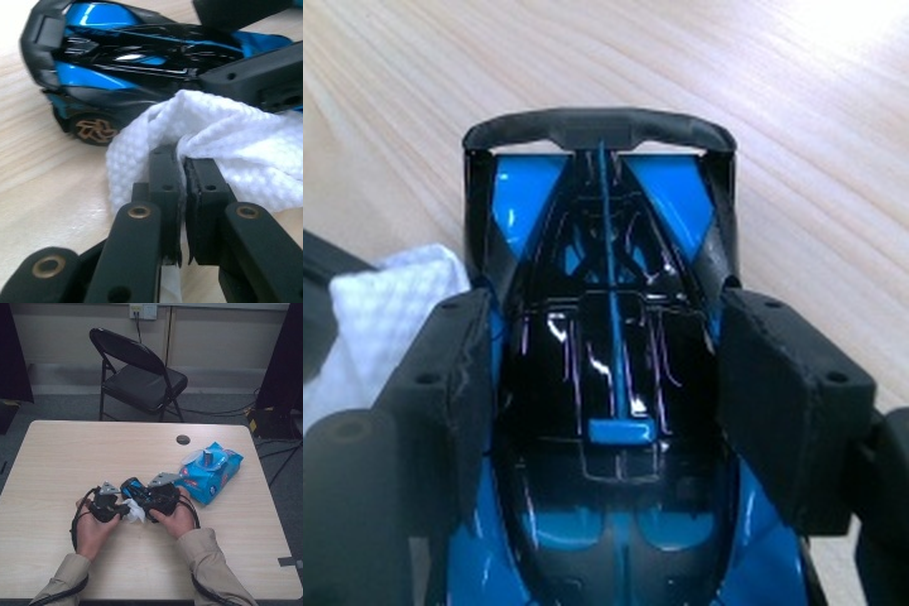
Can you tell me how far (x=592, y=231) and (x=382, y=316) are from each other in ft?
0.157

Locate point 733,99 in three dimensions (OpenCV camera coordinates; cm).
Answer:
(4.6, -7.3, 20.2)

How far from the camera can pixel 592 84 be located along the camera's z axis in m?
0.203

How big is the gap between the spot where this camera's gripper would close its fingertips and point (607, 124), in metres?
0.059

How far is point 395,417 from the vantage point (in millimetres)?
62

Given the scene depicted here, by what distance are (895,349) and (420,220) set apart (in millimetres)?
136

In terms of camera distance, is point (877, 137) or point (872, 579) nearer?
point (872, 579)

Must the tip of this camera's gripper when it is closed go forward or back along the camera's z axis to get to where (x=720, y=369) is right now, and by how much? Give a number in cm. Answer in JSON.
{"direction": "back", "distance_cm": 2.1}

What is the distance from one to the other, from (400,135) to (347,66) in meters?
0.049

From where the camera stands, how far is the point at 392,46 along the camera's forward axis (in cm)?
21.1

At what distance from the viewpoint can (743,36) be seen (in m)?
0.227

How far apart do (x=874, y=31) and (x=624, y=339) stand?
20.6 cm

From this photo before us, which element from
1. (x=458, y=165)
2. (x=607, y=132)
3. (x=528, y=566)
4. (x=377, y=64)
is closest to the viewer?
(x=528, y=566)

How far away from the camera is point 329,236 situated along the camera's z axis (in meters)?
0.156

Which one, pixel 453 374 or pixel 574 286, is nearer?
pixel 453 374

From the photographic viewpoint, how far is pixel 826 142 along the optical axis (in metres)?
0.192

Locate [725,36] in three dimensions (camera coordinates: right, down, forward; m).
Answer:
(0.048, -0.108, 0.226)

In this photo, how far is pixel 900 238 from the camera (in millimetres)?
169

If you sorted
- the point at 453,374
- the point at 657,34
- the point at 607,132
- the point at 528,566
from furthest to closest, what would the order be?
1. the point at 657,34
2. the point at 607,132
3. the point at 528,566
4. the point at 453,374

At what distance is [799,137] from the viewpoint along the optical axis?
193 mm

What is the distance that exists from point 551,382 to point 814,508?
0.155 ft

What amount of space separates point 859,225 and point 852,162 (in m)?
0.028

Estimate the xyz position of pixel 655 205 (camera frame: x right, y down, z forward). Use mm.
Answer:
(11, -23, 129)

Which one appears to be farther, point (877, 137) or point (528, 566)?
point (877, 137)

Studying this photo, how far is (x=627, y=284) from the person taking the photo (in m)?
0.111

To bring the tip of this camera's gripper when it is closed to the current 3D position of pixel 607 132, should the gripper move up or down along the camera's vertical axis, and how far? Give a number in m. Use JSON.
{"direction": "up", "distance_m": 0.050}

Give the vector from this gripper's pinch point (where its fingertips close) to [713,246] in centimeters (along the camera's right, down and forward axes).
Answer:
(2.5, -1.9, 1.2)
